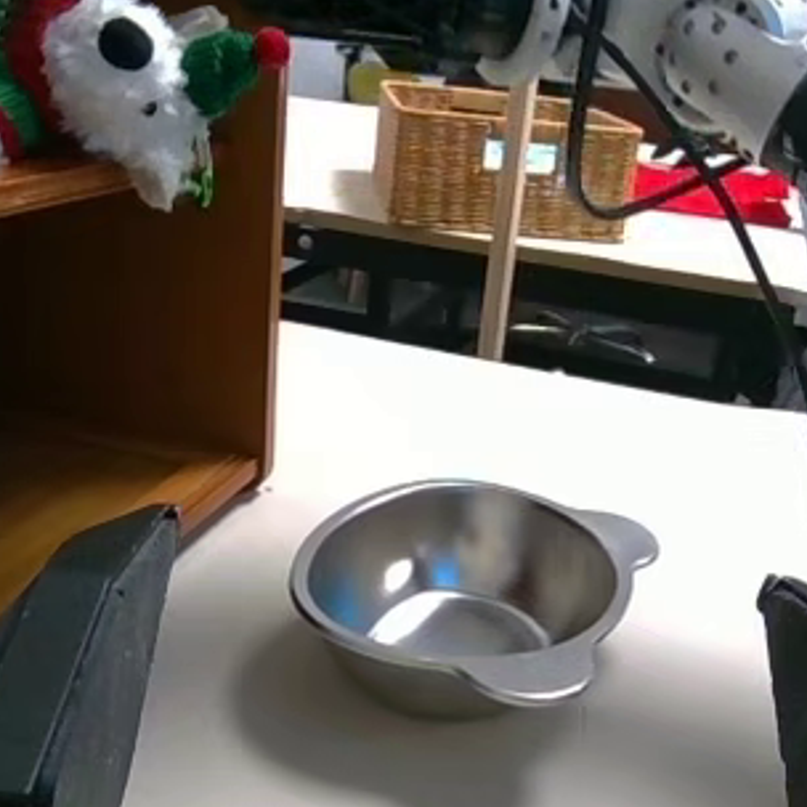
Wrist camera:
To grasp the steel bowl, the gripper must open about 11.4 cm.
Depth comparison of the wicker basket and the toy: the farther is the wicker basket.
The picture puts the steel bowl at a depth of 43.7 cm.
